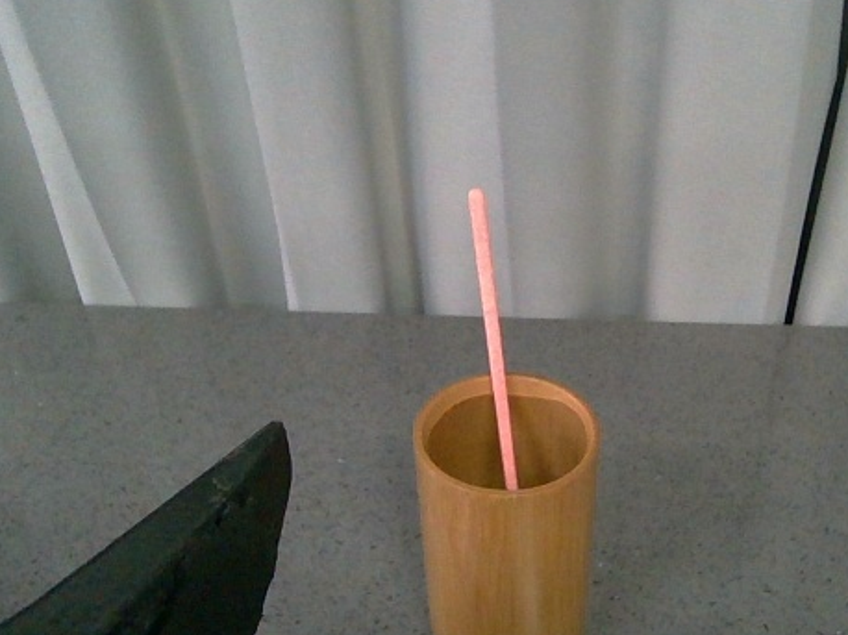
Along the gripper's pointing direction, how far is the fingertip plane from the holder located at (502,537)? [millimetres] Roughly is fine. Leave out the unit.

132

Tell me which way, left or right, the TCP should go for the holder.

left

Determine the vertical component, in the gripper camera image, of the holder's offset from the gripper's pointing line. [millimetres] Roughly is fine.

down by 173

